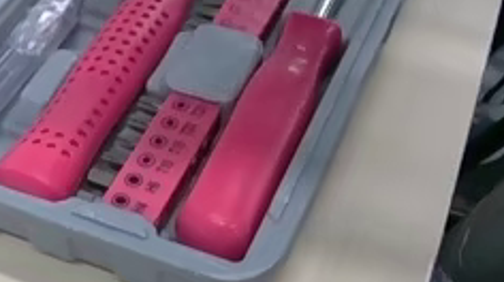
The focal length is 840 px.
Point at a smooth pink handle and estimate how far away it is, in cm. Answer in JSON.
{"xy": [227, 201], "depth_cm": 21.8}
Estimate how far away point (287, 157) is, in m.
0.231
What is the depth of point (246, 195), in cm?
21.9
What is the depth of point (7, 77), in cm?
25.5
